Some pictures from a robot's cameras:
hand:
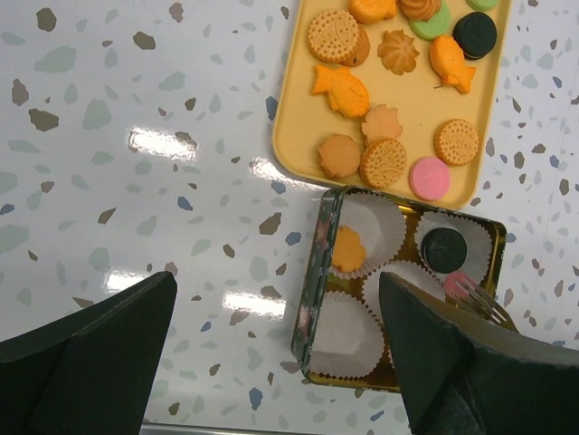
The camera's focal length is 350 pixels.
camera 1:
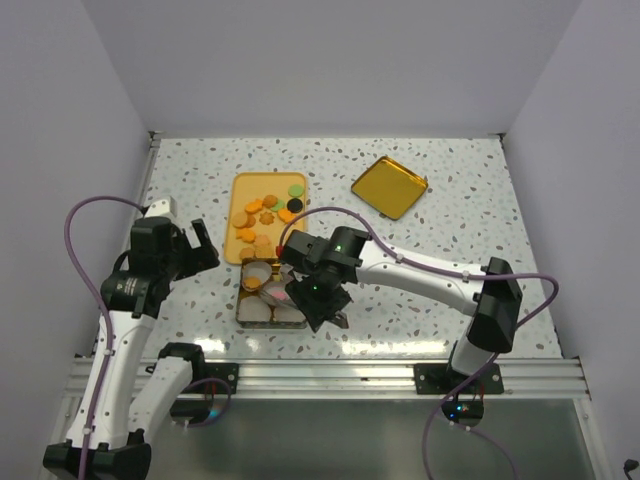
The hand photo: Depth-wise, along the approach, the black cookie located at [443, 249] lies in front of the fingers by thirteen centimetres.
